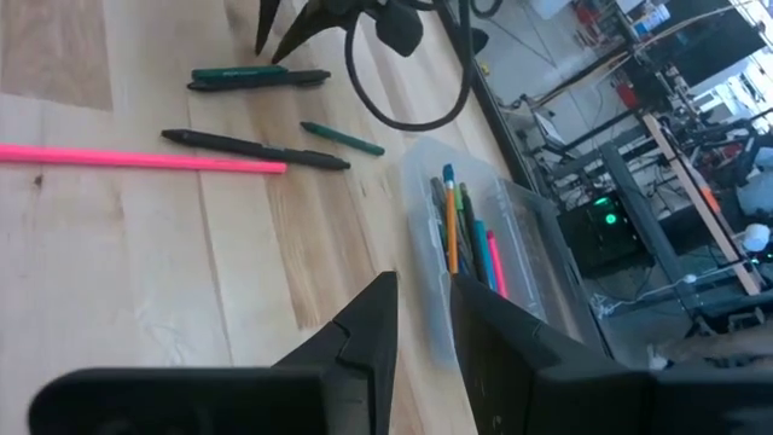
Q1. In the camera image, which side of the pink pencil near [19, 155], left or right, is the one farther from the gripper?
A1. left

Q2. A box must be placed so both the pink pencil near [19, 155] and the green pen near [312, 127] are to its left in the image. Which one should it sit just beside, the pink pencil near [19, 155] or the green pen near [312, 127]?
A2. the green pen

